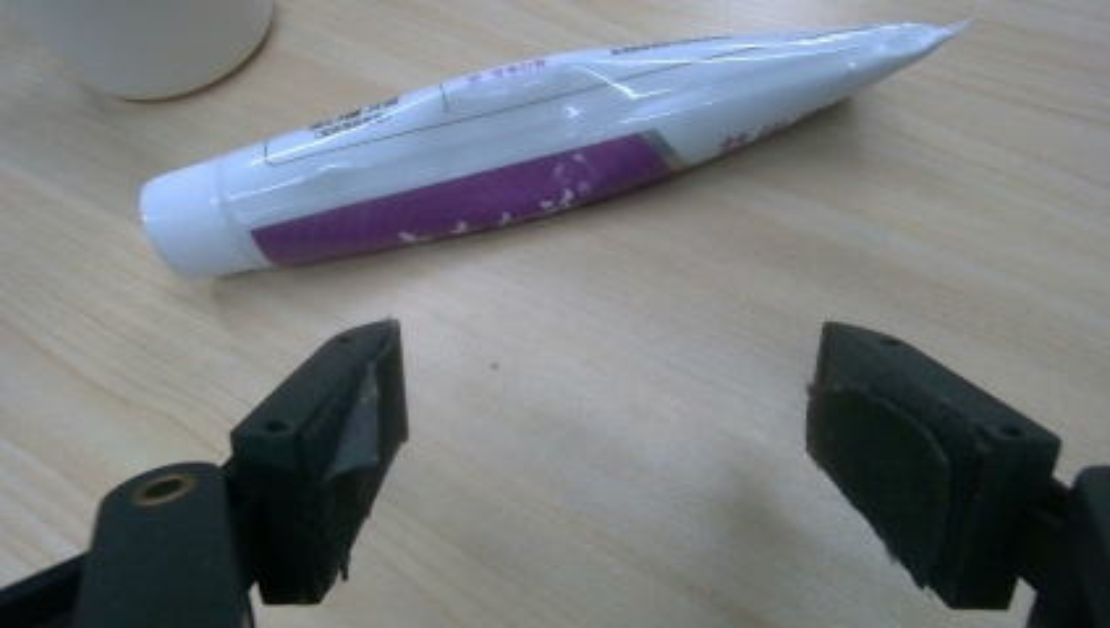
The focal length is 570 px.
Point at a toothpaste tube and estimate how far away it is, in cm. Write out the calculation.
Location: (540, 134)
Opposite edges: (537, 59), (575, 205)
Size in pixels = sqrt((575 - 537)^2 + (205 - 59)^2) = 151 px
Real size: about 3.6 cm
Distance from the camera = focal length * real size / size in pixels = 570 * 3.6 / 151 = 13.6 cm
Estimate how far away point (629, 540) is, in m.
0.119
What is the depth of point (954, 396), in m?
0.067
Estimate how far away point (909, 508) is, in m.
0.071
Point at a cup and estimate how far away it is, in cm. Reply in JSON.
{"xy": [145, 48], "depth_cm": 16.6}
